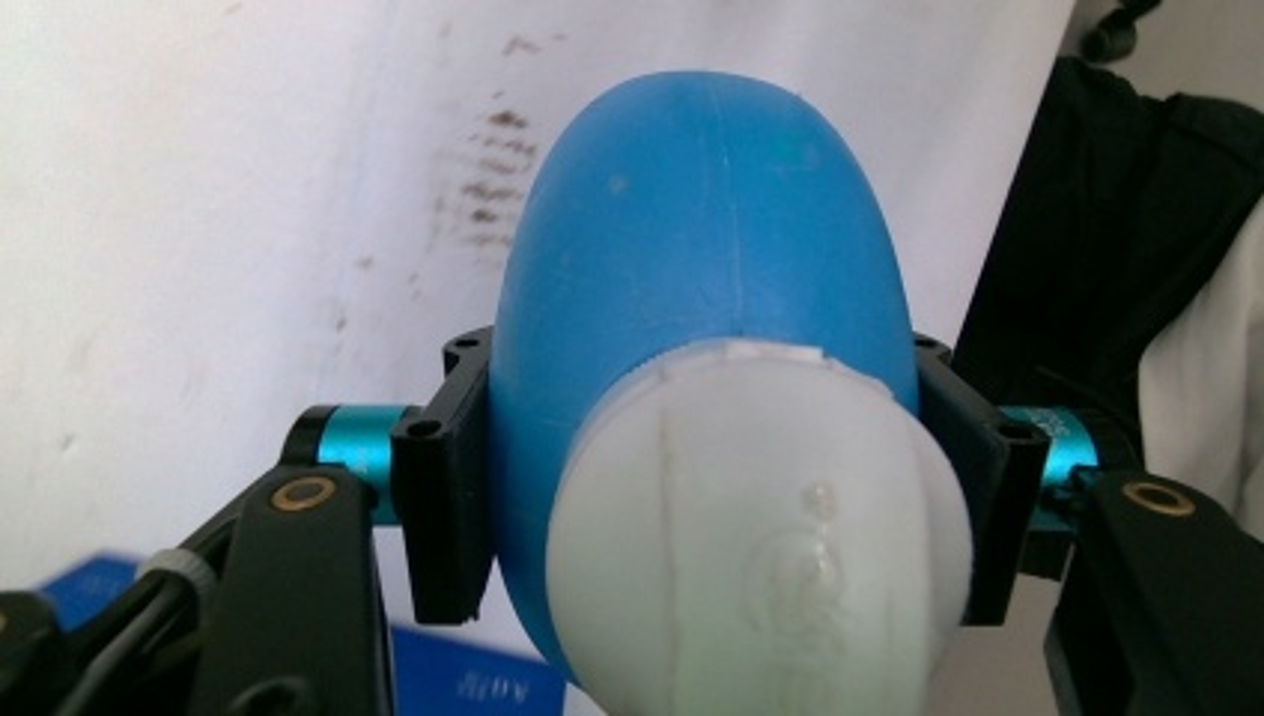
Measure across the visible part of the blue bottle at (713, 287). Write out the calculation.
Physical span ~ 6.4 cm
Endpoints: (493, 449), (863, 177)
Span in the image = sqrt((863 - 493)**2 + (449 - 177)**2) = 459 px
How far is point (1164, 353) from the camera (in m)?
0.413
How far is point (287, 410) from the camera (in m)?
0.317
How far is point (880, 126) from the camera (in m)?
0.308
